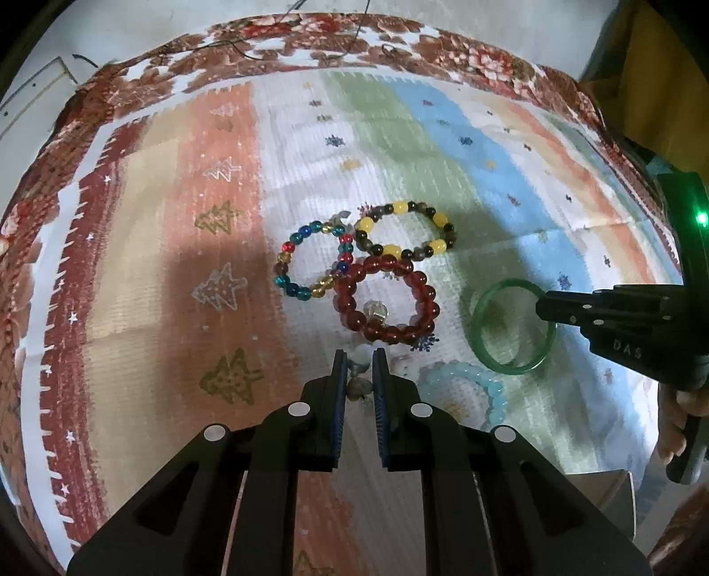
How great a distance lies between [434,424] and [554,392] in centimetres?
19.1

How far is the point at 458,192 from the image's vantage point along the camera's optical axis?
10.39 inches

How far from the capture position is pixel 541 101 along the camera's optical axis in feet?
1.93

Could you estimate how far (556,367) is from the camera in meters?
0.19

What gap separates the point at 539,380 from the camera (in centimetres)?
18.2

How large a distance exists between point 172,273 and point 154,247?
0.04 metres

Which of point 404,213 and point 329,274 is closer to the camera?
point 329,274

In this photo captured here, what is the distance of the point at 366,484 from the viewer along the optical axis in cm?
13.5

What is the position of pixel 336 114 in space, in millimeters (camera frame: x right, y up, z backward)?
(-30, 236, -303)

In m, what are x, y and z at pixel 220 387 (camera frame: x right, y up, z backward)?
(-0.087, -0.060, -0.148)

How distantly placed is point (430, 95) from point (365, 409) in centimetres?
50.3

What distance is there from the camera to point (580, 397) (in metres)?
0.18

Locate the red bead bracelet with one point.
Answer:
[386,301]

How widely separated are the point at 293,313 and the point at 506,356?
165 mm

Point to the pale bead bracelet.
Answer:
(362, 355)

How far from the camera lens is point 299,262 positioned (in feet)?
0.65

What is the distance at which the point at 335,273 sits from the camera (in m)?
0.20

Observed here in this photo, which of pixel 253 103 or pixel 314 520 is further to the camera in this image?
pixel 253 103

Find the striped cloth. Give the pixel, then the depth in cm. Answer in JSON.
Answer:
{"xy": [146, 266], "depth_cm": 17.6}

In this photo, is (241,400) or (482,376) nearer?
(241,400)
